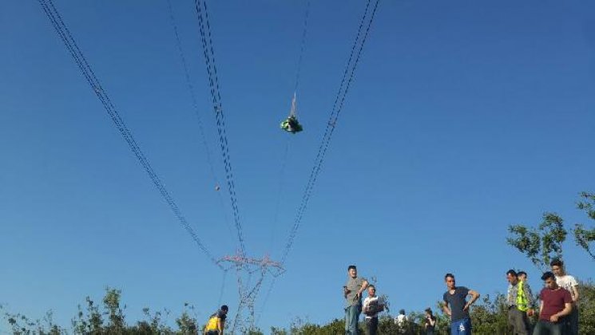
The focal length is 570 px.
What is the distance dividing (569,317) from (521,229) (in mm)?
26643

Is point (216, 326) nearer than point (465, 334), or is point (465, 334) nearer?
point (465, 334)

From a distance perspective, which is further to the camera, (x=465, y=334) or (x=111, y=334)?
(x=111, y=334)

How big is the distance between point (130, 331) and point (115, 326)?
76 cm

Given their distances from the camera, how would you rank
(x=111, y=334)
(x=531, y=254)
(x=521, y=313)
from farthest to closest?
(x=531, y=254), (x=111, y=334), (x=521, y=313)

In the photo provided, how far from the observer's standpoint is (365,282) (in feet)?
49.4

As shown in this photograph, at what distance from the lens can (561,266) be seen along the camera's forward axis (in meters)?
12.0

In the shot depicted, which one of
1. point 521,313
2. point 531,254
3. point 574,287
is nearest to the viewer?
point 574,287

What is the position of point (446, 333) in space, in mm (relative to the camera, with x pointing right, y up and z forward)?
(5203, -5773, 19797)

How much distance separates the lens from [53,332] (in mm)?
26531

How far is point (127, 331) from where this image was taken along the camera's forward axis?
2734cm

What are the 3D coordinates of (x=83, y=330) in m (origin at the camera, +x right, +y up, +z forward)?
(-10.13, -7.73, 26.91)

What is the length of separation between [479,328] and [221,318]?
29.7 feet

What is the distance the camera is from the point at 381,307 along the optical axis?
16.2m

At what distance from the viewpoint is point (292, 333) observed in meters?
25.0

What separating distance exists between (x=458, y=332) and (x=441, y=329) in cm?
809

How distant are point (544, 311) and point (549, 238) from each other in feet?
85.6

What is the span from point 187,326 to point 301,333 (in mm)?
7149

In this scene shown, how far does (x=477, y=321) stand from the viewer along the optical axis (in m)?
21.1

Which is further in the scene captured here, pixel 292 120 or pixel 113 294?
pixel 113 294

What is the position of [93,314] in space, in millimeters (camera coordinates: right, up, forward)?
(-9911, -7143, 27547)

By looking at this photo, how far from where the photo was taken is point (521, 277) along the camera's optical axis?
46.9 feet

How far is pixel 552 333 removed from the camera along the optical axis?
11141 mm
